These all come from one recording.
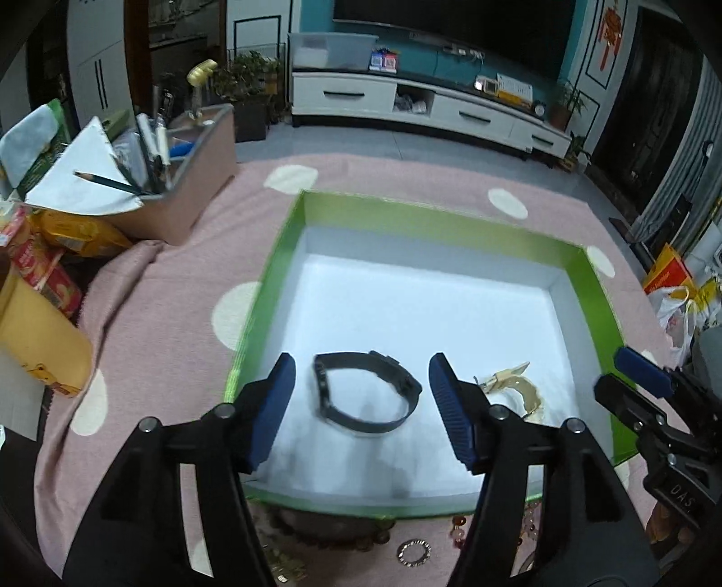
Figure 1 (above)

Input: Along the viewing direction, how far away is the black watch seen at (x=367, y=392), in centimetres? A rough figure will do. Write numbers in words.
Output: nineteen centimetres
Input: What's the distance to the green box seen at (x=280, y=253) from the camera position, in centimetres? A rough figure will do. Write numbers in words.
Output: seventeen centimetres
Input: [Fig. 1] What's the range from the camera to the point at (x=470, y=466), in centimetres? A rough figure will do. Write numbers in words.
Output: six centimetres
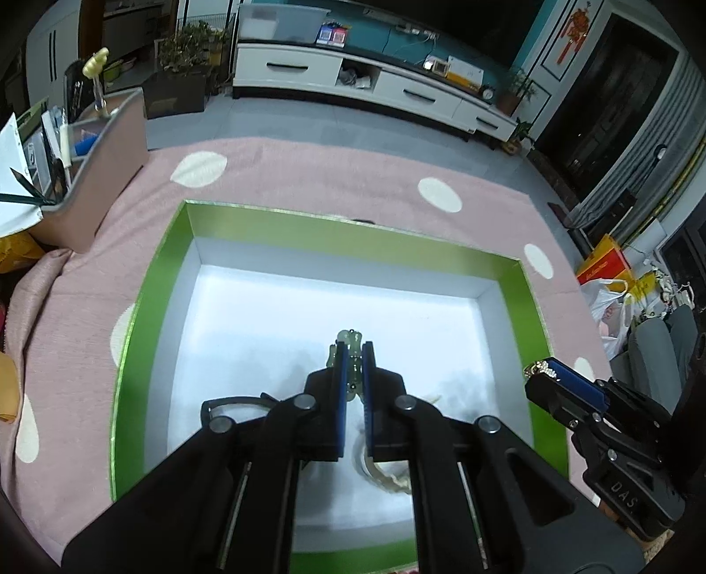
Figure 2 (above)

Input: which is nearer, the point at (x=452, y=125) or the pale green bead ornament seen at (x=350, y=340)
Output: the pale green bead ornament seen at (x=350, y=340)
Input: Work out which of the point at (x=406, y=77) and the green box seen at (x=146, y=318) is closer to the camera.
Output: the green box seen at (x=146, y=318)
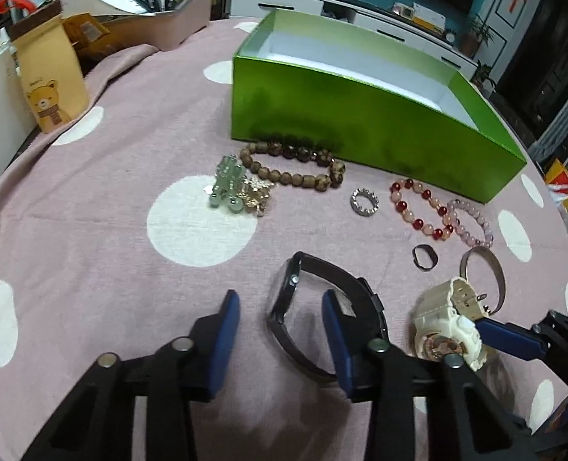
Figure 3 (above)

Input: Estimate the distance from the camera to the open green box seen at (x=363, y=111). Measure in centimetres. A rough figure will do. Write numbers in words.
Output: sixteen centimetres
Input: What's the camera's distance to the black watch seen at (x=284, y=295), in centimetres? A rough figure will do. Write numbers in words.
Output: eleven centimetres
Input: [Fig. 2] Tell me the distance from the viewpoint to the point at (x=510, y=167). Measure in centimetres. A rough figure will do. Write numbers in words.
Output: one hundred eighty-three centimetres
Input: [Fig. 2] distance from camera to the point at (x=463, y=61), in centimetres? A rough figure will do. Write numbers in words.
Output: one hundred thirty-eight centimetres
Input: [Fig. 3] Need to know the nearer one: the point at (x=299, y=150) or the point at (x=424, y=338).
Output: the point at (x=424, y=338)
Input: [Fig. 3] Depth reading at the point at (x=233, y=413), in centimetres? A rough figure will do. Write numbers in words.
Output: ten centimetres
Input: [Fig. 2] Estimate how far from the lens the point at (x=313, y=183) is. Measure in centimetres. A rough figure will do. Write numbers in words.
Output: thirty centimetres
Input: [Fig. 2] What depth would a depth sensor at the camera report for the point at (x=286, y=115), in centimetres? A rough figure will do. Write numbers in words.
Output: one hundred twenty-five centimetres
